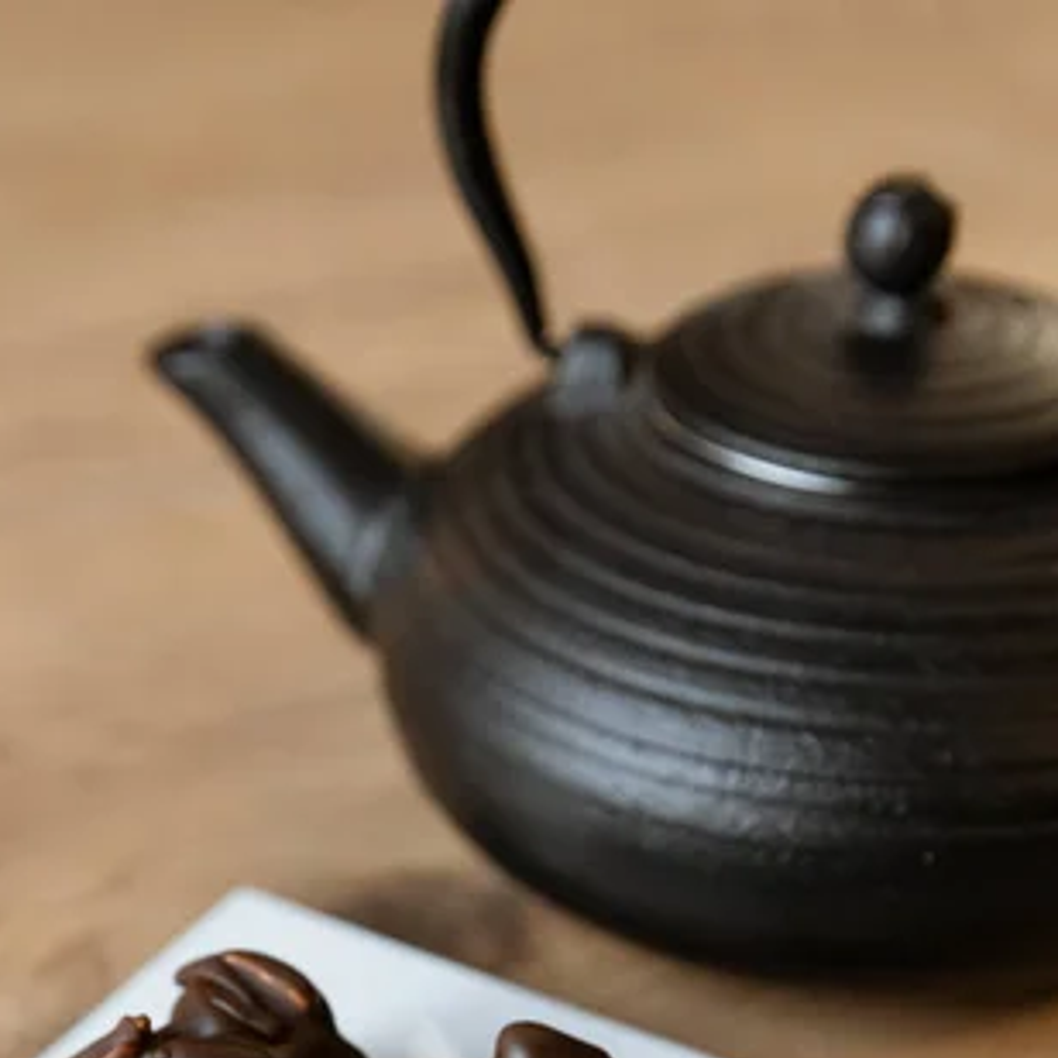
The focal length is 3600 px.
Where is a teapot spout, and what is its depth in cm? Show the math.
Pixel: (300, 455)
Edges: (204, 328), (383, 575)
Span in the image = √((383 - 204)² + (575 - 328)²) = 305 px
Real span ≈ 4.5 cm
Depth = focal length × real span / span in the image = 3600 × 4.5 / 305 = 53.1 cm
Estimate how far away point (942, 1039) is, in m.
0.51
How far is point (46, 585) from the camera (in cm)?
62.1
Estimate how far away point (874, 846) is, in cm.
46.1
